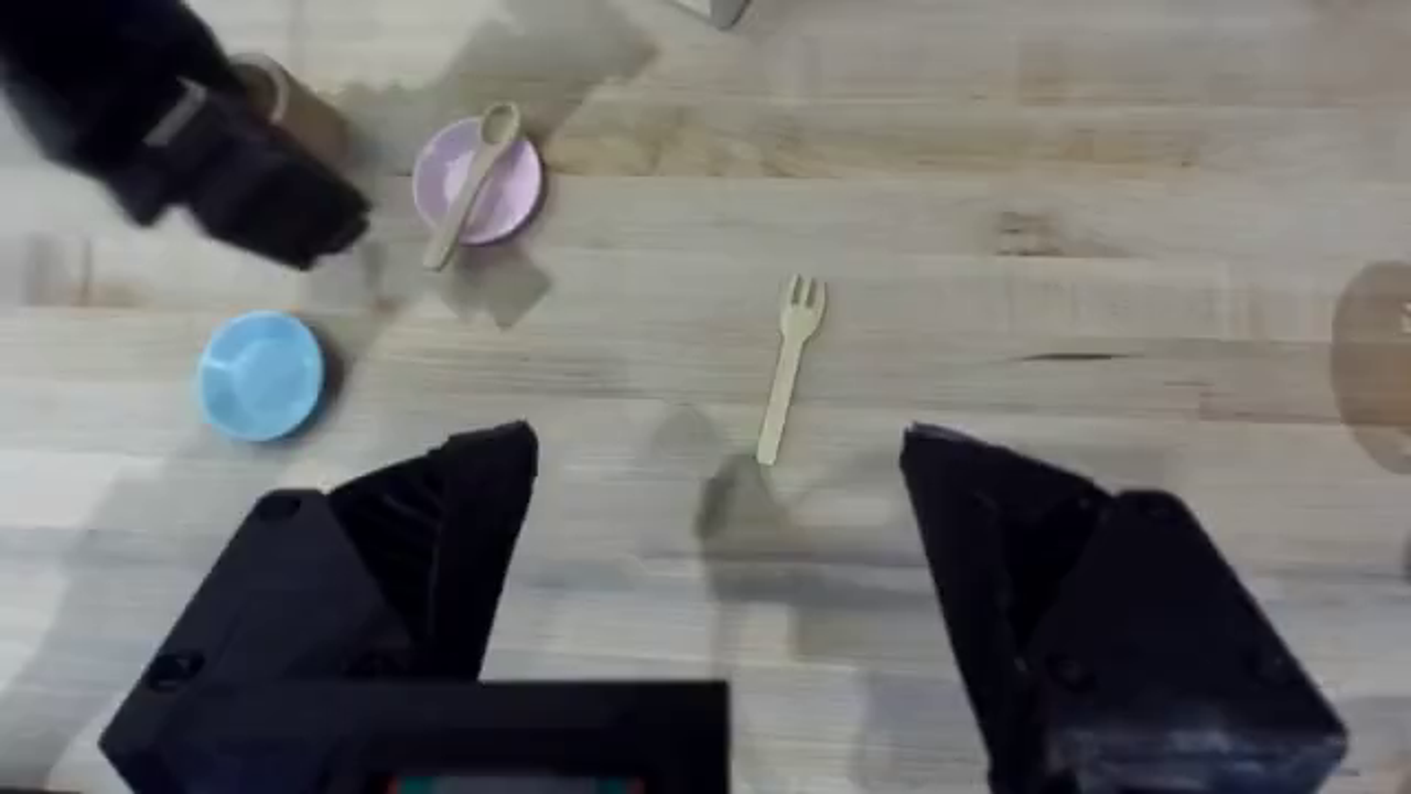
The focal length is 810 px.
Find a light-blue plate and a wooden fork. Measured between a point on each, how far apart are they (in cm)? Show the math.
Light-blue plate: at (261, 376), depth ~ 48.7 cm
Wooden fork: at (788, 365), depth ~ 46.2 cm
Gap in the image plane ~ 31.6 cm
Depth gap = 48.7 - 46.2 = 2.5 cm
Distance = sqrt(gap in the image plane**2 + depth gap**2) = sqrt(31.6**2 + 2.5**2) = 31.7 cm
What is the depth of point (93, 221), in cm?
51.5
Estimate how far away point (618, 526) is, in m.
0.46
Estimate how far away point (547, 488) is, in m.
0.47
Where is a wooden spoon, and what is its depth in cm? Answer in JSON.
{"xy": [468, 186], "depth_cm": 49.1}
